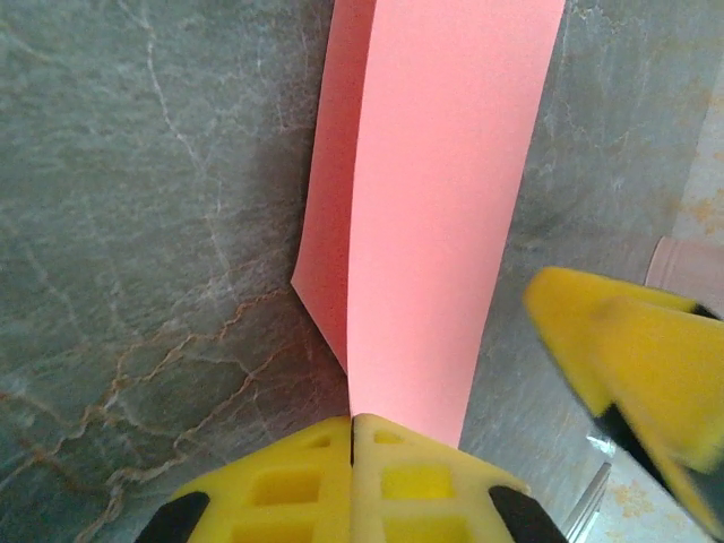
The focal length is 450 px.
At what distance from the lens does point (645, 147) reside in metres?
0.329

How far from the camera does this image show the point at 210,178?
0.254ft

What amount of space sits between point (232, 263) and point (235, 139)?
0.90 inches

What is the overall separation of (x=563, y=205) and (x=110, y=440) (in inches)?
8.46

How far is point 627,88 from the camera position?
256mm

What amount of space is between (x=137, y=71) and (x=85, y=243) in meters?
0.026

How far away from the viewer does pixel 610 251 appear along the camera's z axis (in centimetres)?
32.1

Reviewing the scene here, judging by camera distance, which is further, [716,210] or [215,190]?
[716,210]

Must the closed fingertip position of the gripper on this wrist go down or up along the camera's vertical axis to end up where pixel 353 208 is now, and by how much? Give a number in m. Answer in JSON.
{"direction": "up", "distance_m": 0.050}

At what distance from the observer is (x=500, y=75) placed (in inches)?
5.60

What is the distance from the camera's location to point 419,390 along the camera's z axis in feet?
0.487

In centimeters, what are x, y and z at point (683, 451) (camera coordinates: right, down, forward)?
(7.4, 4.1, 10.0)

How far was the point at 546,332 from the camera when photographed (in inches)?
6.70

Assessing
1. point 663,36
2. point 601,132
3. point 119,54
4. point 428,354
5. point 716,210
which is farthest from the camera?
point 716,210

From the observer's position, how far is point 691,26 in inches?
13.63

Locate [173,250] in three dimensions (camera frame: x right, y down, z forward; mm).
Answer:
(-31, -4, 76)

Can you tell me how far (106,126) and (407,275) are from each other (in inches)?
3.35

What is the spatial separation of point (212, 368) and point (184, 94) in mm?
50

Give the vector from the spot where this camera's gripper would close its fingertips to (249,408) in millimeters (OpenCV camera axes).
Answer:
(-25, -5, 3)

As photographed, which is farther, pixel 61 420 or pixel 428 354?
pixel 428 354

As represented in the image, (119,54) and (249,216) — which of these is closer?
(119,54)

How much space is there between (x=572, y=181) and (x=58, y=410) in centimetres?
22.9

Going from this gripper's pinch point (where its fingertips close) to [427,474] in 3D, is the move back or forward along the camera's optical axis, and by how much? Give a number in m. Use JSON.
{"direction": "back", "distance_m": 0.023}

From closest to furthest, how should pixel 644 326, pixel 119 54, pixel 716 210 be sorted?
pixel 119 54
pixel 644 326
pixel 716 210

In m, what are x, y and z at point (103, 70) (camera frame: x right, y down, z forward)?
(-0.035, -0.028, 0.062)

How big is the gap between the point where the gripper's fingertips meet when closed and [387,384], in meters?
0.040

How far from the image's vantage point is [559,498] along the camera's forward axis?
16.08 inches
